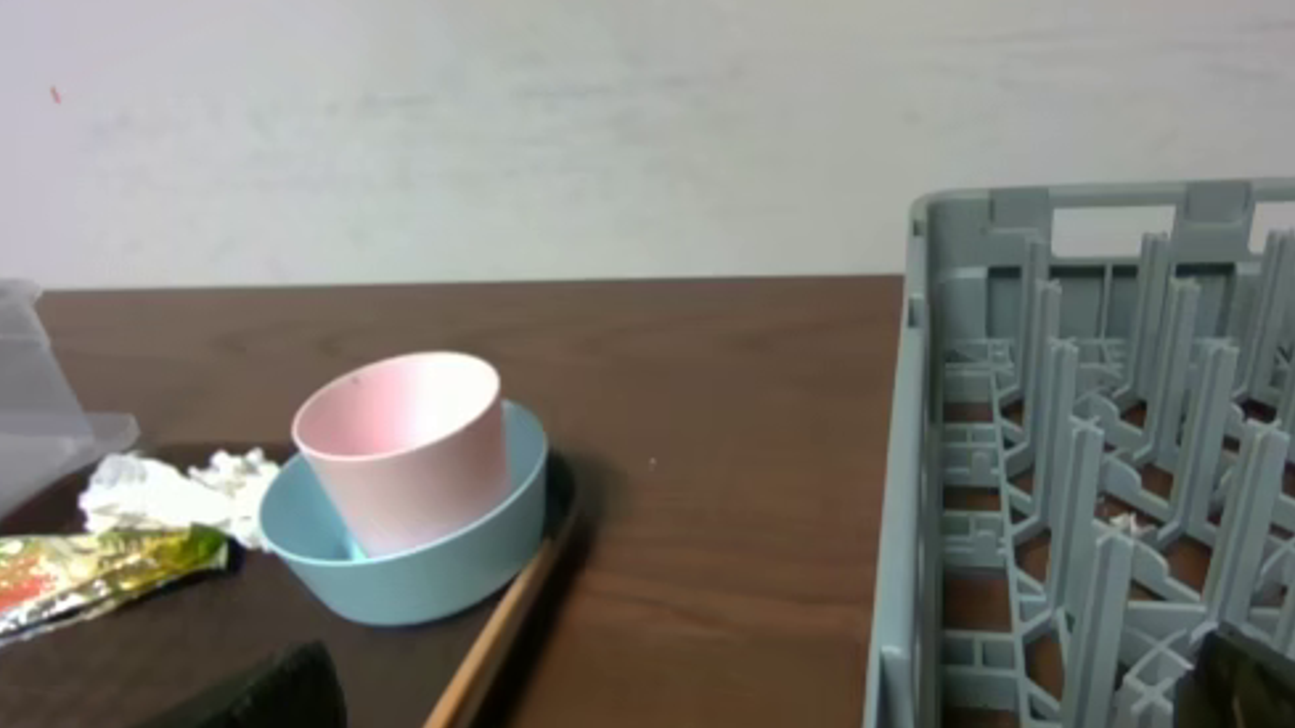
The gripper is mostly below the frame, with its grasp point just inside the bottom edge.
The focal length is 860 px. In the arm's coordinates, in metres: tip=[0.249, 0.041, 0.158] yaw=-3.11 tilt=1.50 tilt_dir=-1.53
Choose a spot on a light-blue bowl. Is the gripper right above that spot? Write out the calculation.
Light-blue bowl: pixel (411, 586)
Where the gripper would land: below the picture
Offset right in the picture ≈ -0.144 m
Offset up in the picture ≈ 0.180 m
Picture right, in the arm's axes = (cos(yaw), sin(yaw)) = (cos(-3.11), sin(-3.11)) = (-1.000, -0.032)
Picture up, in the arm's axes = (-sin(yaw), cos(yaw)) = (0.032, -1.000)
Move = offset right * picture right + offset up * picture up = -0.144 * (-1.000, -0.032) + 0.180 * (0.032, -1.000) = (0.150, -0.175) m
Target = tip + move = (0.249, 0.041) + (0.150, -0.175) = (0.399, -0.134) m
Distance to move = sqrt(0.150^2 + (-0.175)^2) = 0.230 m
Lined up (within 0.02 m)? 0.230 >= 0.02, so no
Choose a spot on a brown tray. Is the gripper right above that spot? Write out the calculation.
Brown tray: pixel (17, 705)
Where the gripper would land: below the picture
Offset right in the picture ≈ -0.305 m
Offset up in the picture ≈ 0.161 m
Picture right, in the arm's axes = (cos(yaw), sin(yaw)) = (cos(-3.11), sin(-3.11)) = (-1.000, -0.032)
Picture up, in the arm's axes = (-sin(yaw), cos(yaw)) = (0.032, -1.000)
Move = offset right * picture right + offset up * picture up = -0.305 * (-1.000, -0.032) + 0.161 * (0.032, -1.000) = (0.310, -0.151) m
Target = tip + move = (0.249, 0.041) + (0.310, -0.151) = (0.559, -0.110) m
Distance to move = sqrt(0.310^2 + (-0.151)^2) = 0.345 m
Lined up (within 0.02 m)? 0.345 >= 0.02, so no
